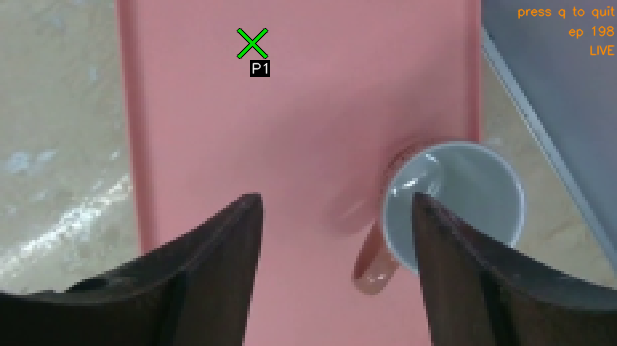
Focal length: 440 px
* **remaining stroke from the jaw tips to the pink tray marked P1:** 0.15 metres
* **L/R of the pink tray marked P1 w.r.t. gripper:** left
